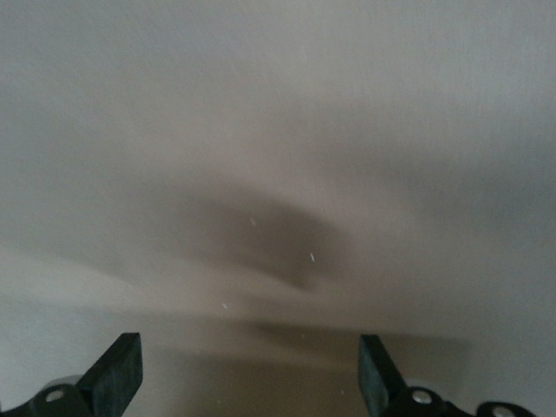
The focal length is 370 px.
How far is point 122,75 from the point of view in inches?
6.14

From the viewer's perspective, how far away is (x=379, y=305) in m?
0.198

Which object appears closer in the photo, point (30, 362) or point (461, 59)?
point (461, 59)

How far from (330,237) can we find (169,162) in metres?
0.085

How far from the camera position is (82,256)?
0.648 ft

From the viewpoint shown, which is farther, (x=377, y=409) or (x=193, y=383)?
(x=193, y=383)

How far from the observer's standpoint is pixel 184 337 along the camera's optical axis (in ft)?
0.715

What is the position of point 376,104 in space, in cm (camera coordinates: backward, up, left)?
(-15.5, 4.3, -4.1)

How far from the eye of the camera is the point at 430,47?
0.474 ft

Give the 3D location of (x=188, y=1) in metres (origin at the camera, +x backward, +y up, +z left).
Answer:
(-0.143, 0.080, 0.035)

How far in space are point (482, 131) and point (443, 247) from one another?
57mm

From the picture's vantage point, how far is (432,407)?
0.100 meters

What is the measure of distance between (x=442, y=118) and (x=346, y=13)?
0.058m

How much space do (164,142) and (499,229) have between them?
162mm

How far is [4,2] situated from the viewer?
0.483 feet

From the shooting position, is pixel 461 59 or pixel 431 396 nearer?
pixel 431 396

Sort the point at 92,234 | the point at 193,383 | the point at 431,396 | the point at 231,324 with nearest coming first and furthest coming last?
the point at 431,396
the point at 92,234
the point at 231,324
the point at 193,383

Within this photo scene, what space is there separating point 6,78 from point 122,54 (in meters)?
0.055

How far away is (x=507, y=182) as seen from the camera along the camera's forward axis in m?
0.165

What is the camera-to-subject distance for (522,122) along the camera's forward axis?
154 millimetres

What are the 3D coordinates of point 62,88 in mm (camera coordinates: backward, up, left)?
(-160, 53, 95)

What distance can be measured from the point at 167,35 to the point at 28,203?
11.4 centimetres

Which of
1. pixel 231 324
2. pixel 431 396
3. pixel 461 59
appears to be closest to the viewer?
pixel 431 396
